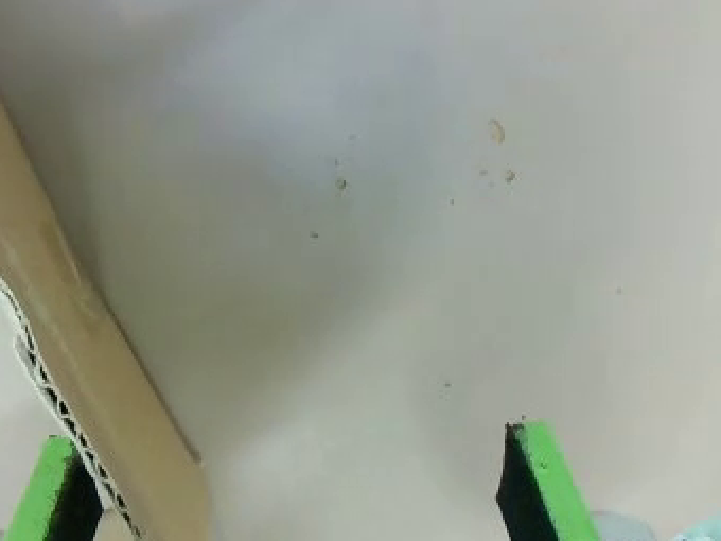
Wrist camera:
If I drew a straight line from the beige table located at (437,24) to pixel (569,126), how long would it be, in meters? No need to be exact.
0.08 meters
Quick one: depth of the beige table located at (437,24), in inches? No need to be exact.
13 inches
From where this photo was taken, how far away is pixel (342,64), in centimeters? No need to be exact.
32 centimeters
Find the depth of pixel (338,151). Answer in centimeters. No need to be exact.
33 centimeters
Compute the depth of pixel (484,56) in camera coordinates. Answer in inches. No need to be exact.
13 inches
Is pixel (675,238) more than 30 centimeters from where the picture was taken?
yep
